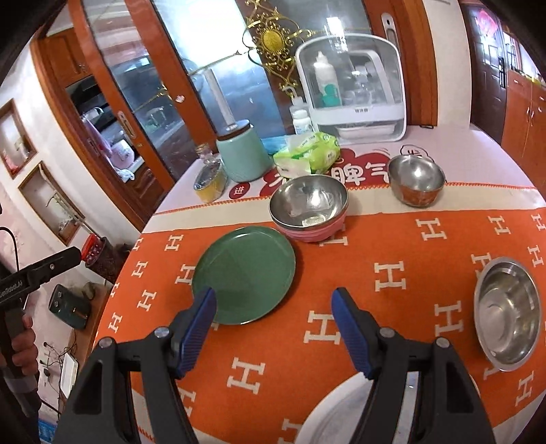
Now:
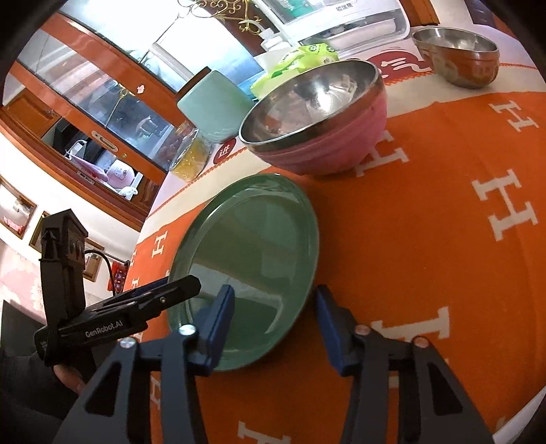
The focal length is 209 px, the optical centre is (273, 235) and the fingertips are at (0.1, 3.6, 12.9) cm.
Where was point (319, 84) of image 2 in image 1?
[317, 188]
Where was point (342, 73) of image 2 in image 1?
[331, 187]
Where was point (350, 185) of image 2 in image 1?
[314, 249]
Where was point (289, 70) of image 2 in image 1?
[303, 158]
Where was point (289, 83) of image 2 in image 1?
[300, 180]
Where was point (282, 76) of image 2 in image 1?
[298, 162]
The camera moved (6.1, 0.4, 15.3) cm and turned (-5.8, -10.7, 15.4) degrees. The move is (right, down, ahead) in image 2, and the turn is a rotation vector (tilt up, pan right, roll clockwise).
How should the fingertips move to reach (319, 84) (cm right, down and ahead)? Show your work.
Same point in image 1: (317, 188)
Lens distortion: too large to triangulate
Depth by eye ≈ 14.9 cm
Right of the camera ≈ 4.2 cm
Down from the camera ≈ -13.6 cm
Offset = (right, down, depth) − fingertips = (4.2, -13.6, 14.9) − (0.1, 3.6, 12.9) = (4.1, -17.2, 2.0) cm
Between the fingers? no
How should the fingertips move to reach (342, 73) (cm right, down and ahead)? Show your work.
Same point in image 1: (331, 187)
Lens distortion: too large to triangulate
Depth by eye ≈ 13.2 cm
Right of the camera ≈ 5.9 cm
Down from the camera ≈ -13.9 cm
Offset = (right, down, depth) − fingertips = (5.9, -13.9, 13.2) − (0.1, 3.6, 12.9) = (5.8, -17.5, 0.3) cm
Between the fingers? no
